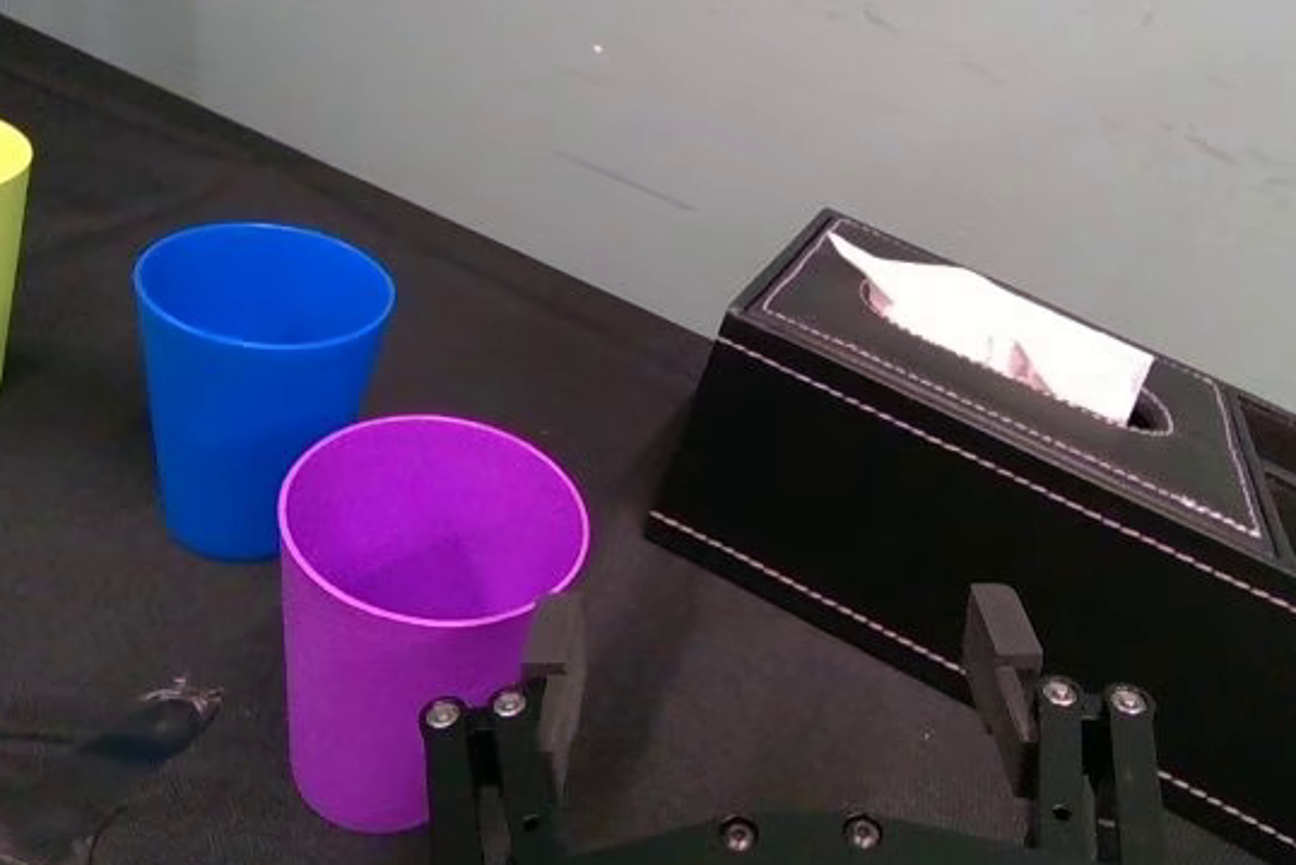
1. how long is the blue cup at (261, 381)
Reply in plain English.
Best guess, 96 millimeters.
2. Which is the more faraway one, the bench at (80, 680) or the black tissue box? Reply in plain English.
I think the black tissue box.
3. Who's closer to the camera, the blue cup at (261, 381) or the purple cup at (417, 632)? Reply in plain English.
Should be the purple cup.
